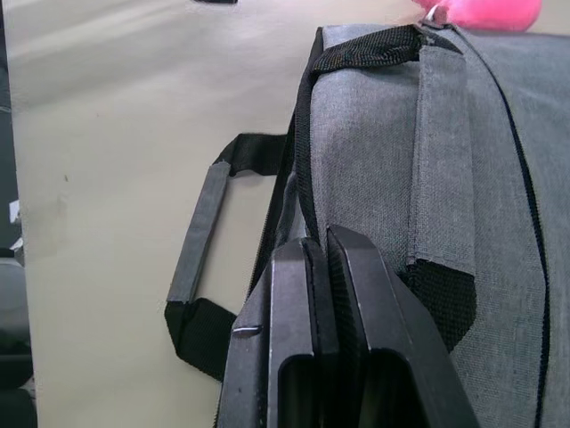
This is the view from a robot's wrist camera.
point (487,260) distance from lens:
0.110 m
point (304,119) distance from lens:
0.133 m
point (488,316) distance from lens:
0.101 m
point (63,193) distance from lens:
0.259 m
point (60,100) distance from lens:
0.313 m
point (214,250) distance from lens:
0.222 m
